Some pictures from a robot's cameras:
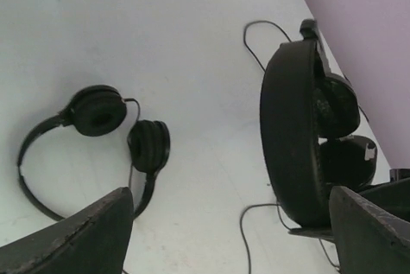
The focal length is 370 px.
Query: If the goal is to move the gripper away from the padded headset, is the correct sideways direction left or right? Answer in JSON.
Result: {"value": "right"}
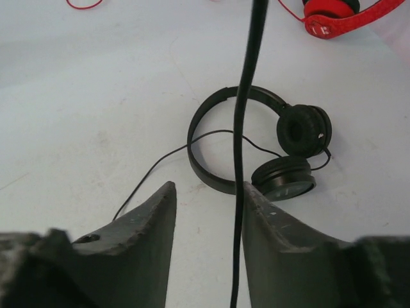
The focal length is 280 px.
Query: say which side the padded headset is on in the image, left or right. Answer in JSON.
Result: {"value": "right"}
